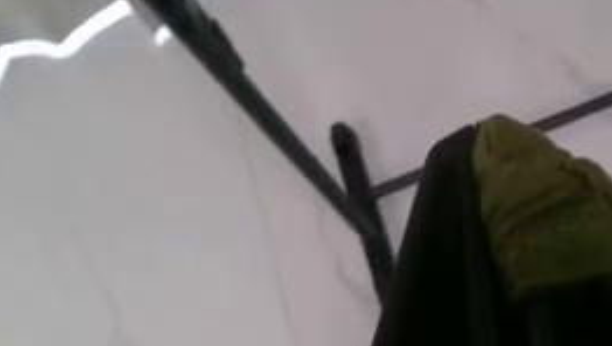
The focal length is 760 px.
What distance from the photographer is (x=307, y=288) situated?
1099mm

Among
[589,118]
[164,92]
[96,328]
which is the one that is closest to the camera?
[589,118]

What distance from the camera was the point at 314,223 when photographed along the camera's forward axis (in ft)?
3.75

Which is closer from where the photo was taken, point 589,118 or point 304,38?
point 589,118

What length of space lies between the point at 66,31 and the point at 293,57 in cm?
46.3

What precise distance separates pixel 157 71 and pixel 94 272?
14.77 inches

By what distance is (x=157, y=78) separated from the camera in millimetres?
1386

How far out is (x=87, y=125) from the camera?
1396 mm

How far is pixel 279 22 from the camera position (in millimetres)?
1343

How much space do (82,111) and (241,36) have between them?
0.32m

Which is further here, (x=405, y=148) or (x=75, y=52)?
(x=75, y=52)

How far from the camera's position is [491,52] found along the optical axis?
1160mm

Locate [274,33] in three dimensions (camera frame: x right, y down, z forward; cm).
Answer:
(-4.7, -24.3, 133.6)

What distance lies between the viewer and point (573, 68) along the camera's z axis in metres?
1.09

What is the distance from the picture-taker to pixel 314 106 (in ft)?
4.07

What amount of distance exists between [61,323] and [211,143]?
0.36 metres

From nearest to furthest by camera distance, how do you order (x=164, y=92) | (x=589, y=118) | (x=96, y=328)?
(x=589, y=118) < (x=96, y=328) < (x=164, y=92)

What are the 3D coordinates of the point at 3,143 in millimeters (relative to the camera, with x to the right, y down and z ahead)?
(-534, -53, 1447)

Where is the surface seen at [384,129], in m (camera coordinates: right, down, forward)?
(0.128, -0.068, 1.171)

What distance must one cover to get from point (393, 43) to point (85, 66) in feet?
1.94

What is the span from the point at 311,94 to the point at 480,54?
0.928 feet

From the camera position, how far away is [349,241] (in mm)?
1108

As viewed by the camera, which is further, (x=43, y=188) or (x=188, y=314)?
(x=43, y=188)
